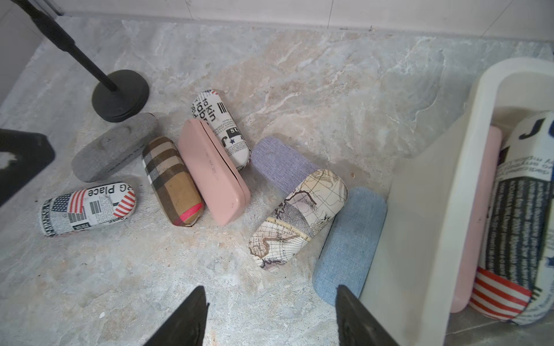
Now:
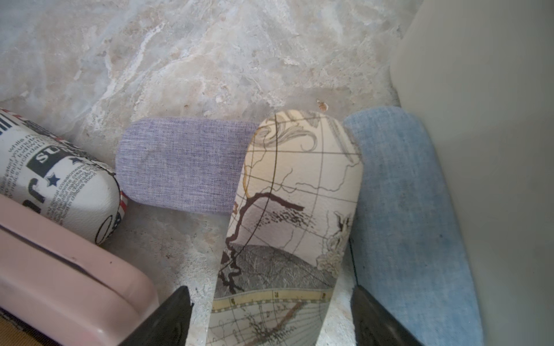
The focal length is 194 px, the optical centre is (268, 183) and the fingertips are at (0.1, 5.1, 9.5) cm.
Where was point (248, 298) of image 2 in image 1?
[281, 223]
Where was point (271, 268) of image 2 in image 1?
[294, 217]
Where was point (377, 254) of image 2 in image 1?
[334, 242]
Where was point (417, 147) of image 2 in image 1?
[376, 215]
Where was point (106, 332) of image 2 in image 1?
[238, 202]
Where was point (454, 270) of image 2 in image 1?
[360, 266]
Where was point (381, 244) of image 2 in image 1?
[338, 240]
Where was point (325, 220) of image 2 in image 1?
[321, 212]
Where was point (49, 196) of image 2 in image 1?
[227, 146]
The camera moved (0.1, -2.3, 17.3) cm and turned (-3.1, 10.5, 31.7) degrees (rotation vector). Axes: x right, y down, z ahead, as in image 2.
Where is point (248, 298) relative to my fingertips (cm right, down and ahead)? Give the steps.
Same point in image 1: (281, 223)
Lens distortion: small
Corrected for the turn = (281, 223) rotated by (3.1, -10.5, -31.7) degrees = (263, 209)
Parallax in y = 209 - 298 = -89 px
Pixels from centre = 209 - 183 = 26 px
Depth = (focal length * move down - pixels from centre * move ahead) / parallax = (194 * (-2.3) - 26 * 17.3) / (-89) = (-446.2 - 449.8) / (-89) = -896 / (-89) = 10.1 cm
Right of the camera ~ -1.0 cm
Down from the camera ~ 5.6 cm
From the fingertips = (right, down, depth) - fingertips = (-1.0, 5.6, 10.1) - (0.1, 5.1, 9.5) = (-1.1, 0.5, 0.6) cm
Between the fingers? yes
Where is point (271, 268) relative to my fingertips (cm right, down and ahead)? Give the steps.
Same point in image 1: (294, 217)
Lens distortion: small
Corrected for the turn = (294, 217) rotated by (3.1, -10.5, -31.7) degrees = (271, 198)
Parallax in y = 198 - 268 = -70 px
Pixels from centre = 198 - 183 = 15 px
Depth = (focal length * move down - pixels from centre * move ahead) / parallax = (194 * (-2.3) - 15 * 17.3) / (-70) = (-446.2 - 259.5) / (-70) = -705.7 / (-70) = 10.1 cm
Right of the camera ~ 0.1 cm
Down from the camera ~ 4.1 cm
From the fingertips = (right, down, depth) - fingertips = (0.1, 4.1, 10.1) - (0.1, 5.1, 9.5) = (0.0, -1.0, 0.6) cm
Between the fingers? maybe
